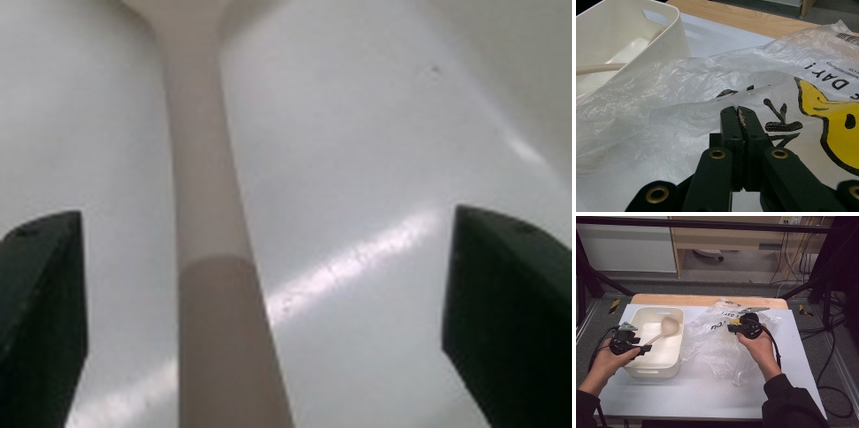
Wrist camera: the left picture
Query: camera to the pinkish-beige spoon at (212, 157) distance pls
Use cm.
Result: 14.2 centimetres
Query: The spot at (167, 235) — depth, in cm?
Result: 19.6 centimetres
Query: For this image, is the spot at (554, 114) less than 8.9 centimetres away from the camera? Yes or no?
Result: No
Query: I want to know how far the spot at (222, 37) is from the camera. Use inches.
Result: 8.8 inches
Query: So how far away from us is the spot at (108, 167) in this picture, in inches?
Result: 7.9 inches
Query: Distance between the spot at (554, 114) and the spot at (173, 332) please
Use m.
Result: 0.125 metres
